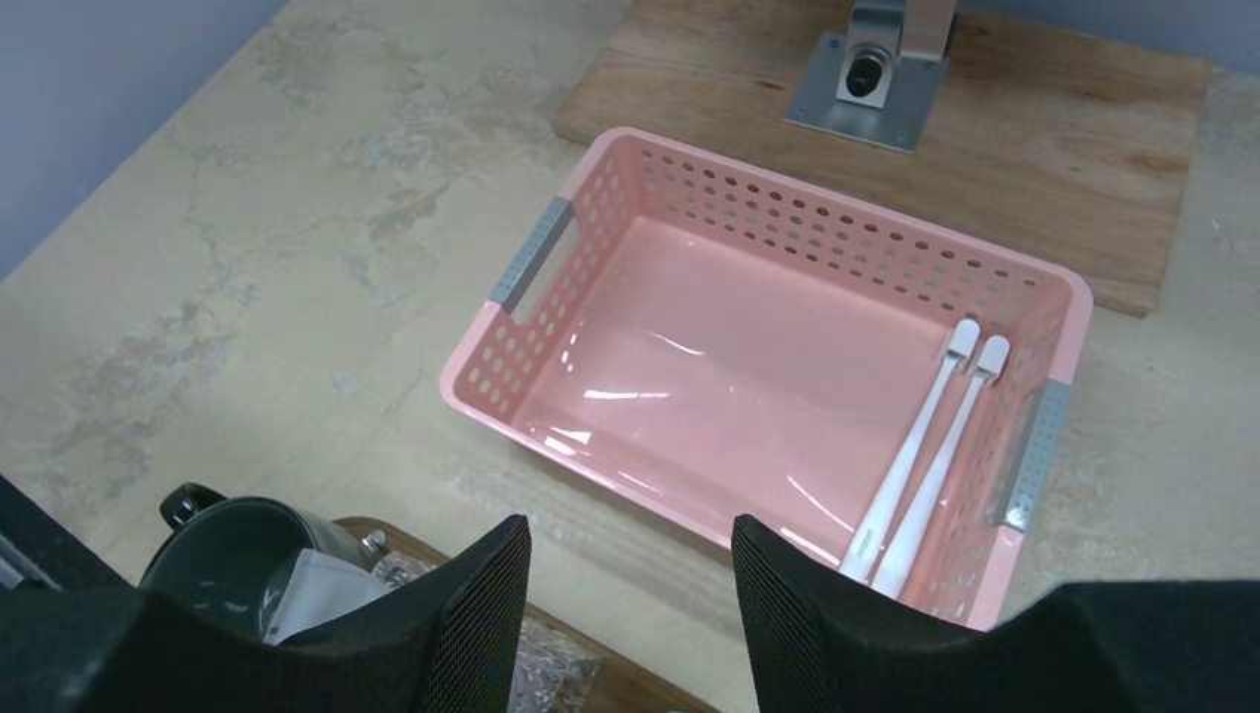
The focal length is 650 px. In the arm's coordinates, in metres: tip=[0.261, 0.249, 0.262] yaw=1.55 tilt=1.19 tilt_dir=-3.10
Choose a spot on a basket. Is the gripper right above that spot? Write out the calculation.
Basket: at (710, 367)
Going straight down, the gripper lands at: (696, 617)
Gap right in the image ≈ 0.016 m
Gap up in the image ≈ 0.153 m
Image right, in the arm's axes = (cos(yaw), sin(yaw)) = (cos(1.55), sin(1.55)) = (0.021, 1.000)
Image up, in the arm's axes = (-sin(yaw), cos(yaw)) = (-1.000, 0.021)
Move = gap right * image right + gap up * image up = 0.016 * (0.021, 1.000) + 0.153 * (-1.000, 0.021) = (-0.153, 0.019) m
Goal = tip + move = (0.261, 0.249) + (-0.153, 0.019) = (0.108, 0.268) m
Length of the move = sqrt((-0.153)^2 + 0.019^2) = 0.154 m
Lined up (within 0.02 m)? 0.154 >= 0.02, so no
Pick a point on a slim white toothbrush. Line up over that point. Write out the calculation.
Slim white toothbrush: at (872, 531)
Going straight down, the gripper lands at: (696, 617)
Gap right in the image ≈ 0.103 m
Gap up in the image ≈ 0.043 m
Image right, in the arm's axes = (cos(yaw), sin(yaw)) = (cos(1.55), sin(1.55)) = (0.021, 1.000)
Image up, in the arm's axes = (-sin(yaw), cos(yaw)) = (-1.000, 0.021)
Move = gap right * image right + gap up * image up = 0.103 * (0.021, 1.000) + 0.043 * (-1.000, 0.021) = (-0.041, 0.104) m
Goal = tip + move = (0.261, 0.249) + (-0.041, 0.104) = (0.220, 0.353) m
Length of the move = sqrt((-0.041)^2 + 0.104^2) = 0.112 m
Lined up before the move (within 0.02 m)? 0.112 >= 0.02, so no
